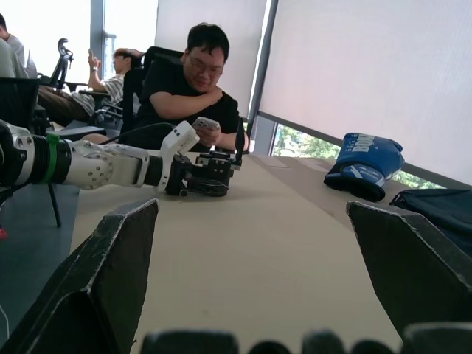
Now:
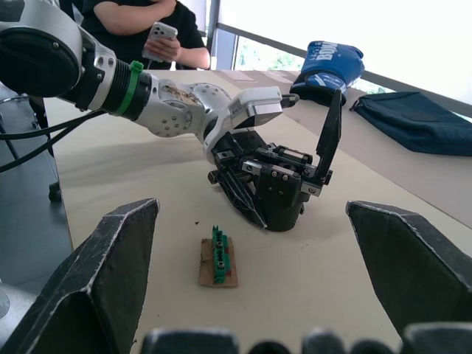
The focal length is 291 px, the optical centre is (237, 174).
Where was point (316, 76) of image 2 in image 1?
[352, 167]
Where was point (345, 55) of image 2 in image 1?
[383, 148]
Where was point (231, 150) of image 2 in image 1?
moved
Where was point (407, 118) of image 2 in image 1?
[458, 219]
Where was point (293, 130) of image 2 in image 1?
[325, 225]
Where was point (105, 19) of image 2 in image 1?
[157, 106]
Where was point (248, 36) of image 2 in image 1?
[287, 124]
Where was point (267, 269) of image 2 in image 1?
out of view
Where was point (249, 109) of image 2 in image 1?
moved
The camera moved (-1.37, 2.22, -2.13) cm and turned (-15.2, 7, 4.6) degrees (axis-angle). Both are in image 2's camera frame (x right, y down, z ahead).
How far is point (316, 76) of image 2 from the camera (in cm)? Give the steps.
Same point in image 1: (352, 167)
Lens distortion: small
Corrected for the turn = (352, 167) rotated by (15.2, -7, -4.6) degrees = (313, 81)
Parallax in y = 81 − 76 = 5 px, too small to triangulate
Depth by eye ≈ 68.8 cm
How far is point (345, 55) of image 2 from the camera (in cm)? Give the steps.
Same point in image 1: (383, 148)
Lens distortion: small
Corrected for the turn = (383, 148) rotated by (15.2, -7, -4.6) degrees = (343, 59)
Parallax in y = 59 − 55 = 4 px, too small to triangulate
Depth by eye ≈ 75.4 cm
